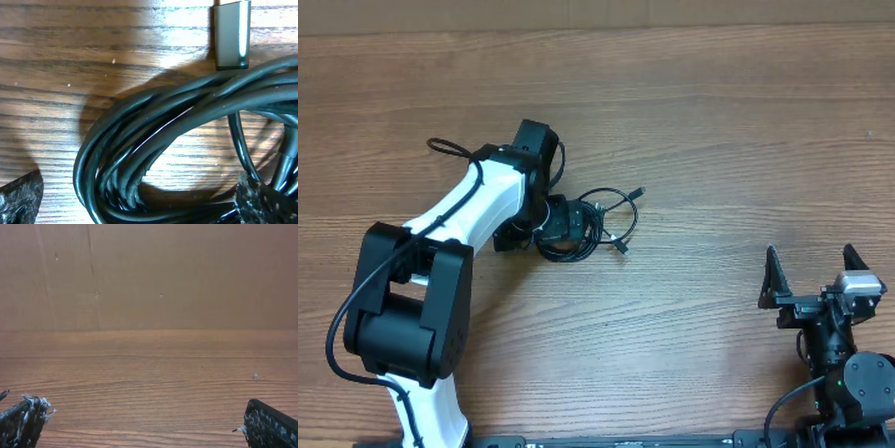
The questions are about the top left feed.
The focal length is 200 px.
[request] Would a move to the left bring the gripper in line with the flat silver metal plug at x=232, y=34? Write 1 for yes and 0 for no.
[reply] 0
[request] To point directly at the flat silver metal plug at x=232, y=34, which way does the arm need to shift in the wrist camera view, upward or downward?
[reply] Camera frame says up.
